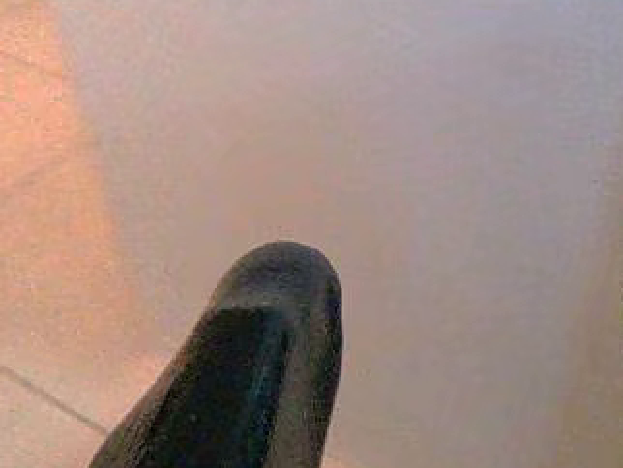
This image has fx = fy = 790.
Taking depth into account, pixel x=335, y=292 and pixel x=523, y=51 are 43.5 cm apart.
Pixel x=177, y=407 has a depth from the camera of 7.0 cm.
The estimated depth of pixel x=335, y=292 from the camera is 10.1 cm.
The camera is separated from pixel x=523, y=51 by 49.6 cm.
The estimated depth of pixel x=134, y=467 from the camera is 6.6 cm.
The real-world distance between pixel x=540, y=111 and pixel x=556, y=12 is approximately 7.3 cm.
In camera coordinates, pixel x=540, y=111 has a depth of 51.5 cm.
